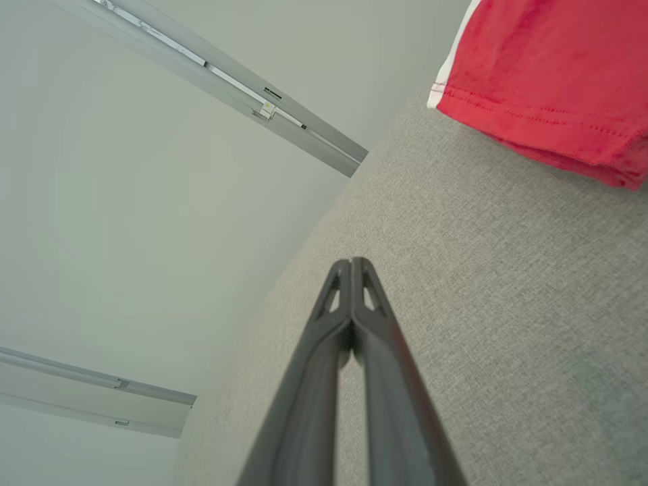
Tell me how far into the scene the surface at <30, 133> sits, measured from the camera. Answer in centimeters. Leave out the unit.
51.0
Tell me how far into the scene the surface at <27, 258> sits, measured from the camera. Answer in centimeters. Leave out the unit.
60.5
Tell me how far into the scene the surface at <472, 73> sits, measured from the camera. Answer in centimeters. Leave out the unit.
19.4
